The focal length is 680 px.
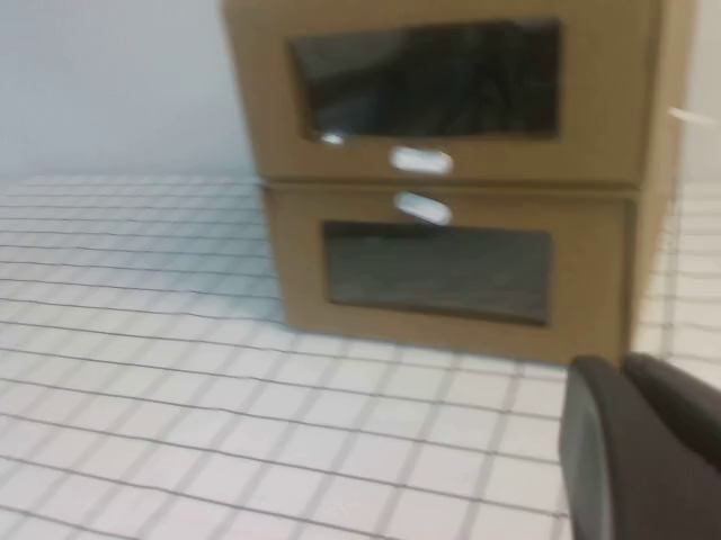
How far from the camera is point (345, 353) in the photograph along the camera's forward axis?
56.7 cm

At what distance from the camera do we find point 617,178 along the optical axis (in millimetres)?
412

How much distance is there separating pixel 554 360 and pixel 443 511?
160 mm

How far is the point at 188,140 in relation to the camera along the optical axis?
39.12 inches

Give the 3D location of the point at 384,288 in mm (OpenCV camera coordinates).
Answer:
(26, 9, 541)

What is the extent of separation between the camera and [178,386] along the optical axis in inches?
22.08

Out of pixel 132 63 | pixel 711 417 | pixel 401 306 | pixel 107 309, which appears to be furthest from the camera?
pixel 132 63

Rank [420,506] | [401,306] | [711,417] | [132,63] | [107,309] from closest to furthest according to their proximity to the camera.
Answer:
[711,417] < [420,506] < [401,306] < [107,309] < [132,63]

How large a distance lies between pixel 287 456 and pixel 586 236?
249 mm

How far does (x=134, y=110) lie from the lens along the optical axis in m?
1.005

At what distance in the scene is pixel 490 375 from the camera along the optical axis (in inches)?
20.30

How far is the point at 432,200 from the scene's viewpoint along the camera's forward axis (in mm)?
474

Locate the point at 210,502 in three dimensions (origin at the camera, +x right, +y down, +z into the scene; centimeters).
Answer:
(-9.1, 14.6, 44.3)

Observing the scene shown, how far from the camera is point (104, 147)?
1073 millimetres

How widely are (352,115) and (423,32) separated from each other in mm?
75

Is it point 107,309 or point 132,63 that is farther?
point 132,63

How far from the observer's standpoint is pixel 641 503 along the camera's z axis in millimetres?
74

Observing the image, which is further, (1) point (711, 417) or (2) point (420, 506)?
(2) point (420, 506)

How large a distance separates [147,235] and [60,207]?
0.734 ft

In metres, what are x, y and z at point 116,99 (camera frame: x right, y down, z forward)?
(-0.345, -0.263, 1.008)

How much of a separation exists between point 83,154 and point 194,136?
23.1cm

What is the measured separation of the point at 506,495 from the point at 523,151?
21.2cm

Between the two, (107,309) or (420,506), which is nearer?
(420,506)
